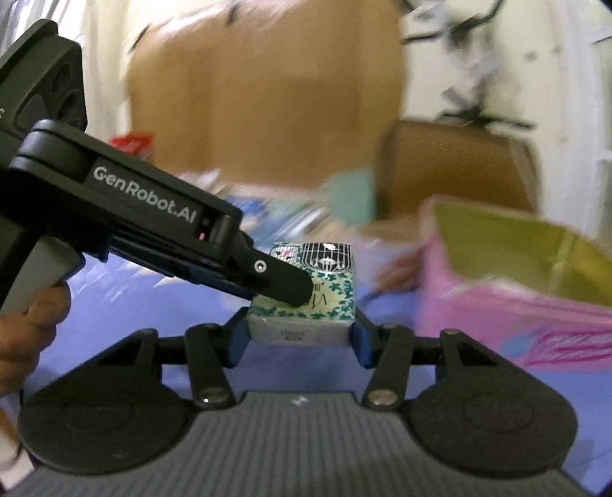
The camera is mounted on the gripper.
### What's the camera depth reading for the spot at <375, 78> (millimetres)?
502 millimeters.

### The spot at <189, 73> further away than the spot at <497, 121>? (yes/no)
Yes.

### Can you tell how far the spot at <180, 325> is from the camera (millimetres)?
234 millimeters.

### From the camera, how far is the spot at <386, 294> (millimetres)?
290 millimeters.

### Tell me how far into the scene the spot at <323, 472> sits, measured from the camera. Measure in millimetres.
36 millimeters.

